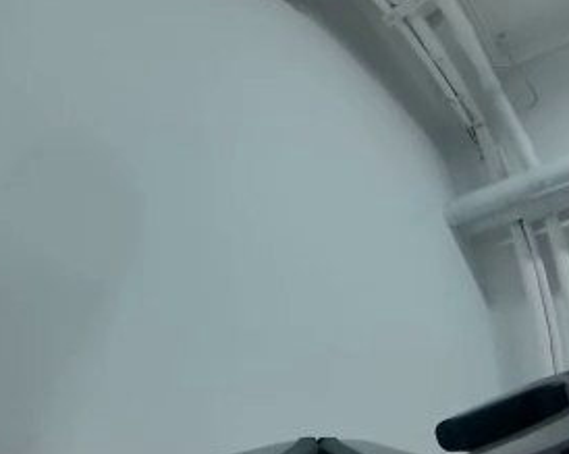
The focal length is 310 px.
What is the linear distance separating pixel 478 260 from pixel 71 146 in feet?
5.76

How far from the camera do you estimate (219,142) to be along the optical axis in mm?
593

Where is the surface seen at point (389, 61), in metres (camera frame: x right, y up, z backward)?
(0.537, 0.901, -1.568)

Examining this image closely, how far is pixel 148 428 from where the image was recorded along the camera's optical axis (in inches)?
12.26

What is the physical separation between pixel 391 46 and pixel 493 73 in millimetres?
572

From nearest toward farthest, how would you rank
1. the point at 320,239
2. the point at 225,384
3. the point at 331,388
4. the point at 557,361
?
the point at 225,384 < the point at 331,388 < the point at 320,239 < the point at 557,361

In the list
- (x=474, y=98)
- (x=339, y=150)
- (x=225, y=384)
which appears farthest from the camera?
(x=474, y=98)

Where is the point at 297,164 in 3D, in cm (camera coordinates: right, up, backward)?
(3.0, 14.4, -72.7)

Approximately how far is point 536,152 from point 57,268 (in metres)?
1.98

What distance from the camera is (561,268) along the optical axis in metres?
1.17

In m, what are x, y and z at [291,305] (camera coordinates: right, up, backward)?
(0.012, -0.141, -0.549)

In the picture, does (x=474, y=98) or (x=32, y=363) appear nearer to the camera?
(x=32, y=363)

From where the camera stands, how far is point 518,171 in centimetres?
136.6

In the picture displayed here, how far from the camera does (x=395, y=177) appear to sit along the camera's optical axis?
1.08m

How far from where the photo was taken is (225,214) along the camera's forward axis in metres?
0.53

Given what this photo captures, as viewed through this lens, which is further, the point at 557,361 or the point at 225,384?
the point at 557,361

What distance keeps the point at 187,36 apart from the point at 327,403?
32.49 inches

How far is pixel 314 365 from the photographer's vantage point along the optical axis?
52.6 cm

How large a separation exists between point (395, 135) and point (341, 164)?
49.6 centimetres

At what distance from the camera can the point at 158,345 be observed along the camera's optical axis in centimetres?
36.9

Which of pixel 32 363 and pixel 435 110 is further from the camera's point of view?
pixel 435 110

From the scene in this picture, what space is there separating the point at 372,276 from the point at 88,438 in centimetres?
67.0

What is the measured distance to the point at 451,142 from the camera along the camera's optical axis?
169.4 centimetres
